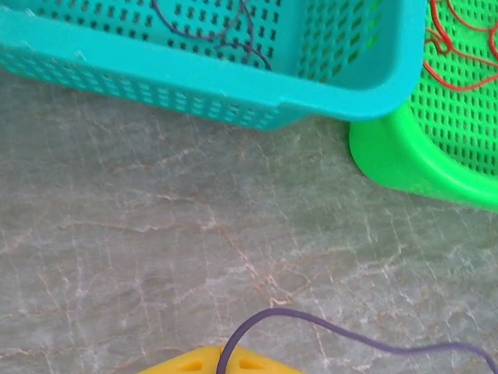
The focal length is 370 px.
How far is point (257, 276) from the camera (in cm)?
24.9
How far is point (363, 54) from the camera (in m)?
0.187
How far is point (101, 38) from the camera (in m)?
0.145
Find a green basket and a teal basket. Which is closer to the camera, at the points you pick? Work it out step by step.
Green basket: at (403, 153), depth ≈ 17.8 cm
Teal basket: at (344, 59), depth ≈ 20.3 cm
Depths: 17.8 < 20.3
Answer: green basket
